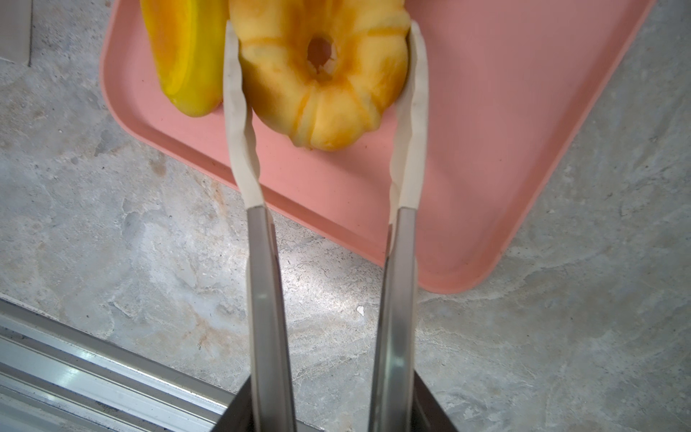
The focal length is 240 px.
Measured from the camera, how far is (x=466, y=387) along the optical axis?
188 millimetres

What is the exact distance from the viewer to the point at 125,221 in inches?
6.84

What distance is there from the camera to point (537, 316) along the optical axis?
0.177 metres

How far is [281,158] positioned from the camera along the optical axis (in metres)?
0.160

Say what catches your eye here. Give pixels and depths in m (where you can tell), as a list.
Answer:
- ring donut (337, 104)
- pink tray (486, 149): 0.156 m
- orange-yellow bun (183, 56): 0.111 m

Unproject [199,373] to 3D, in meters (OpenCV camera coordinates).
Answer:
(-0.105, 0.104, 0.193)

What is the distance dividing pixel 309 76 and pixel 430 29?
9.4cm

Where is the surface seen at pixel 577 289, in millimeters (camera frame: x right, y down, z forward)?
(175, 37, 173)

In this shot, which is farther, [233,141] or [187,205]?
[187,205]

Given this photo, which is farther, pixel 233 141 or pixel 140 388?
pixel 140 388

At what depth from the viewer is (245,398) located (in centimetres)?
6.9

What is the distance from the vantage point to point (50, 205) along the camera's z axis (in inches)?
6.84

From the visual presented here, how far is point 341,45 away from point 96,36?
0.540ft

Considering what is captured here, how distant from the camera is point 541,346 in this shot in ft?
0.592

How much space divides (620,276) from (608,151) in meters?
0.082

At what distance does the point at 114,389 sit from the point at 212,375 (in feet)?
0.267

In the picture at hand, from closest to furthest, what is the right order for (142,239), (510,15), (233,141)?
1. (233,141)
2. (510,15)
3. (142,239)

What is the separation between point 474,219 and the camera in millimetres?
164
